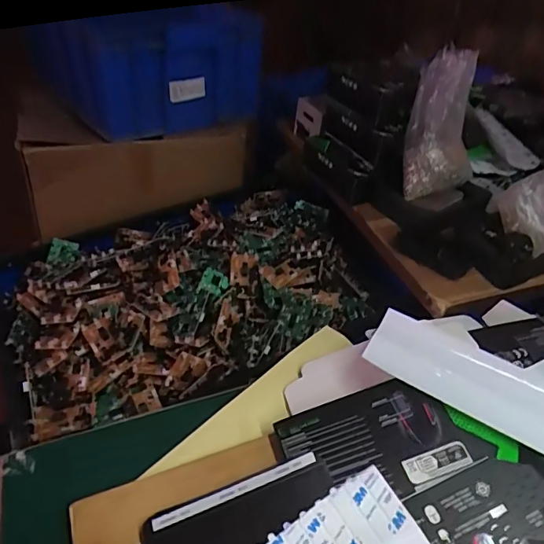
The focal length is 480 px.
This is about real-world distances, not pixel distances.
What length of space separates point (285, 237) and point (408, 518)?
23.82 inches

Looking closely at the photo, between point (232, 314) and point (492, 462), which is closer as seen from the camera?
point (492, 462)

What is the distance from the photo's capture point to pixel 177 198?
114.3 cm

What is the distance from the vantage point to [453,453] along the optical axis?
1.354 ft

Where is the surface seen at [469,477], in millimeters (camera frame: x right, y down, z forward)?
(164, 171, 395)

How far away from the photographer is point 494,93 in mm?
1140

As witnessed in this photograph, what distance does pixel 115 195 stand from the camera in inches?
41.47

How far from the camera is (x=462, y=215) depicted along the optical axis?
76.1 centimetres

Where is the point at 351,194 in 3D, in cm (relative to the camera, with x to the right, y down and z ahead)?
(13.7, -13.3, 81.6)

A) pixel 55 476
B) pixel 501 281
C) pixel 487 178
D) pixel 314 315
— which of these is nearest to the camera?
pixel 55 476

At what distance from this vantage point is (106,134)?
42.76 inches

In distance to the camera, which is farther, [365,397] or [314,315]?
[314,315]

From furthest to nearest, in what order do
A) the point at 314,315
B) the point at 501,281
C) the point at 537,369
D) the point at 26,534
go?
1. the point at 314,315
2. the point at 501,281
3. the point at 537,369
4. the point at 26,534

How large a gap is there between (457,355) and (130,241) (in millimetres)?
628

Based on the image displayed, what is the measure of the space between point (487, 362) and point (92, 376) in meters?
0.495

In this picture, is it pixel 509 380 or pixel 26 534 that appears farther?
pixel 509 380

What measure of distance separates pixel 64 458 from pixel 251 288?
383 mm

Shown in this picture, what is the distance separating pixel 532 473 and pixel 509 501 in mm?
32

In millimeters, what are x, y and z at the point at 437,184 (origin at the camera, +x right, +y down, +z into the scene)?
(265, -141, 764)

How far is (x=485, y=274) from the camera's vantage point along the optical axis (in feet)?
2.182

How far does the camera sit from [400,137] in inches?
31.26

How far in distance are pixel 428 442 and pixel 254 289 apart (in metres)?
0.395

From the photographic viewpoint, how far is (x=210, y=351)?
678mm
